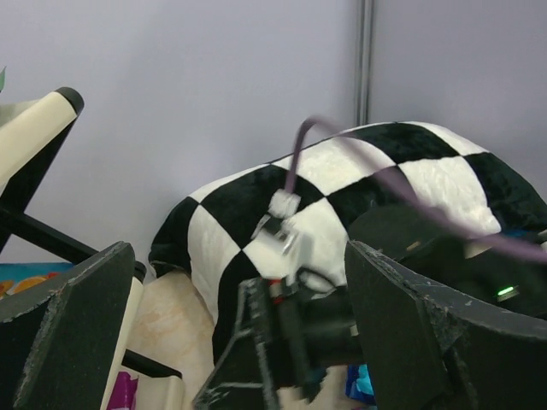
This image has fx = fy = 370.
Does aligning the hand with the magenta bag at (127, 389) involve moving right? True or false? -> false
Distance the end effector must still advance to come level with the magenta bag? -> 4.1 centimeters
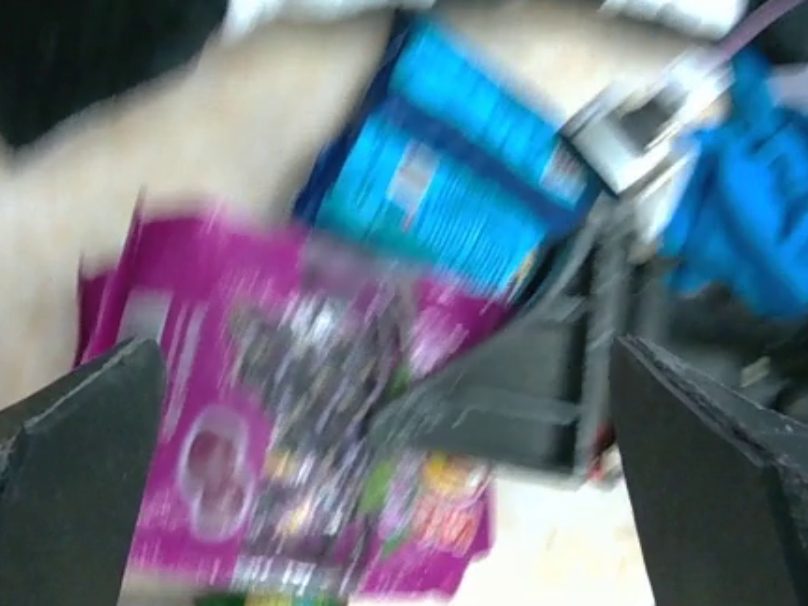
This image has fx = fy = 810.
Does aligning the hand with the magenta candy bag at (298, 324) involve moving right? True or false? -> false
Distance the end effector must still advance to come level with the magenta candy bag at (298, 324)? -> 8.7 centimeters
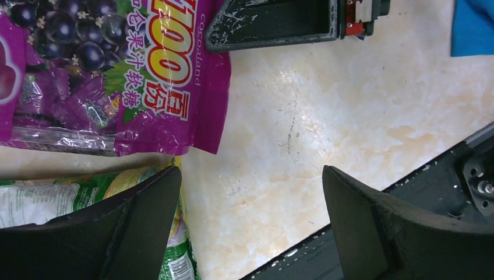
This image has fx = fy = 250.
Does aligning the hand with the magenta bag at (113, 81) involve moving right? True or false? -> false
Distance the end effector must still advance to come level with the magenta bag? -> 3.2 centimeters
